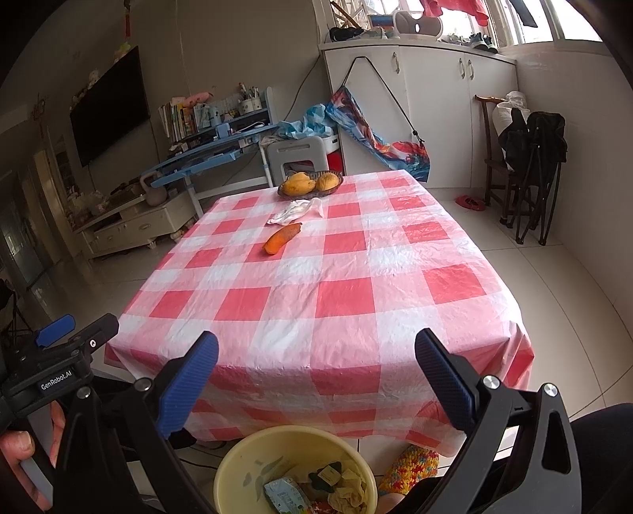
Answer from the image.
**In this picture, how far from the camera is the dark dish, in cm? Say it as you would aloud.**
Forty-seven centimetres.

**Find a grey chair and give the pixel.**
(297, 154)

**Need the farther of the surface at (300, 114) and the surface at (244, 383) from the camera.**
The surface at (300, 114).

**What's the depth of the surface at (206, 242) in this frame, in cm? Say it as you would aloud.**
Forty-one centimetres.

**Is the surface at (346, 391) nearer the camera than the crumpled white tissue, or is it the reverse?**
The surface at (346, 391).

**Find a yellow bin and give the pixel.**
(237, 455)

